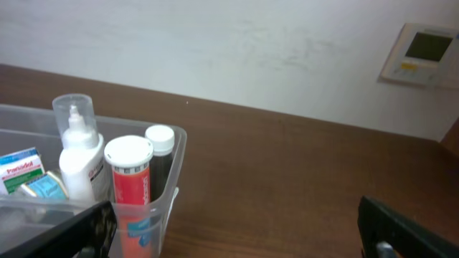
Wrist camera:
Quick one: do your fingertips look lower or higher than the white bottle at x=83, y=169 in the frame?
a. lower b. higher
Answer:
a.
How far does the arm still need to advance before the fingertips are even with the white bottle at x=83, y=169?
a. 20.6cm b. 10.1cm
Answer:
b.
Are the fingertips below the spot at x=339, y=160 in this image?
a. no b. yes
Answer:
b.
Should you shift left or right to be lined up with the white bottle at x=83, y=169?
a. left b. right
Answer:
a.
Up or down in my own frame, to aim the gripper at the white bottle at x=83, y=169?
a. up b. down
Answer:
b.
